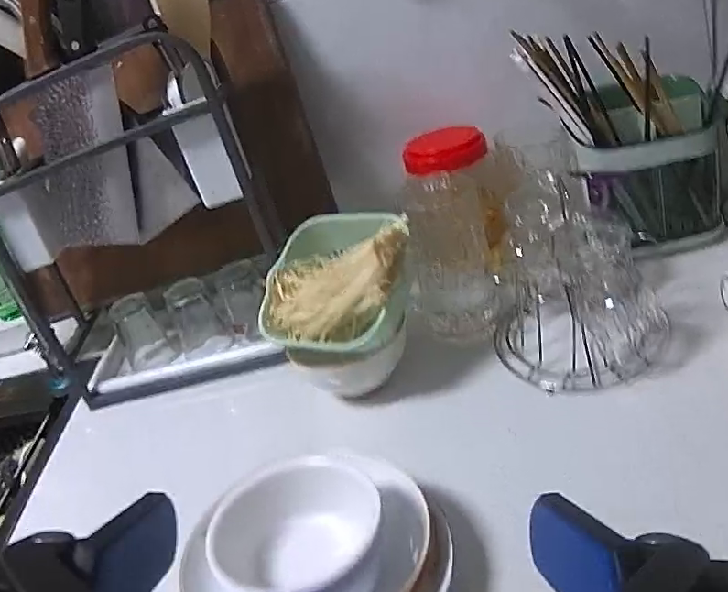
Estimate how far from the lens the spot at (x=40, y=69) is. 0.555m.
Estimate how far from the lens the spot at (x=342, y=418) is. 0.622m.
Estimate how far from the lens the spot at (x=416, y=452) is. 0.558m.
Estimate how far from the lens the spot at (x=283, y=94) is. 0.688m.
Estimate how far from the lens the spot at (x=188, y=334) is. 0.774m.
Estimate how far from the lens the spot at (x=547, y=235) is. 0.609m.
